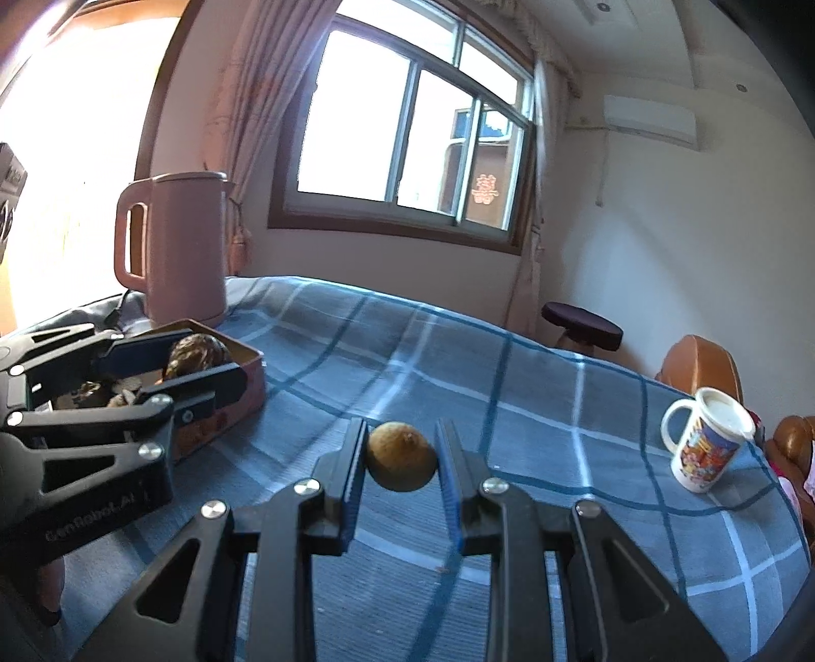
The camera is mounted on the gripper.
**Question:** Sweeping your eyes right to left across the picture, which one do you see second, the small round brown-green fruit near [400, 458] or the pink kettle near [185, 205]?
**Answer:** The pink kettle

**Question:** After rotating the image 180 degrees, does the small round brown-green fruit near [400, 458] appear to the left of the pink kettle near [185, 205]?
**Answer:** Yes

